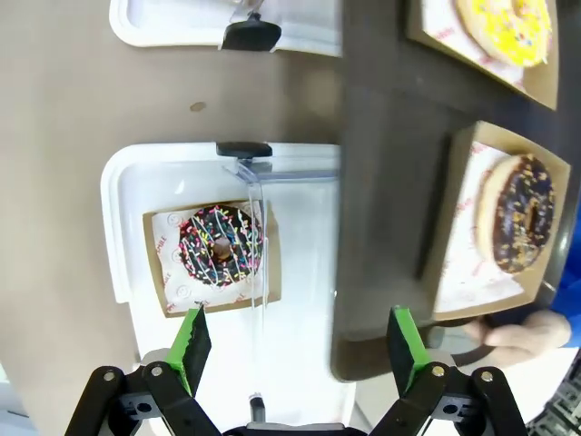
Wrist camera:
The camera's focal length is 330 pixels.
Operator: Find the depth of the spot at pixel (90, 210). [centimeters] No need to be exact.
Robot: roughly 33cm
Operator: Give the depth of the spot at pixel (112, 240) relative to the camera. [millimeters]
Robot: roughly 325mm
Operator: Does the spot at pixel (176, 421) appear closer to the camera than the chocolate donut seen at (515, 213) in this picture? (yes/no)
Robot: yes
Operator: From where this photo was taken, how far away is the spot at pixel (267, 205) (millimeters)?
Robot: roughly 359mm
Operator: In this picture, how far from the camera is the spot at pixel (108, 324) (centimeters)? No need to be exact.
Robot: roughly 37cm
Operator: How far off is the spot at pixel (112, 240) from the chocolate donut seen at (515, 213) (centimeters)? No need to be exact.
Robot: roughly 38cm
